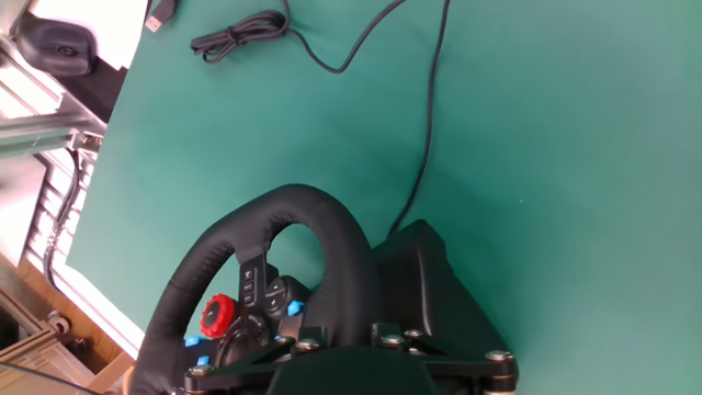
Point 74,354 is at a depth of 203.5 cm.
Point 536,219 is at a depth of 42.1 cm.
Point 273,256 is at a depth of 54.1 cm.
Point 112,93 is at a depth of 55.9 cm.
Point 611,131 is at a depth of 38.2 cm.
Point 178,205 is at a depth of 56.8 cm.
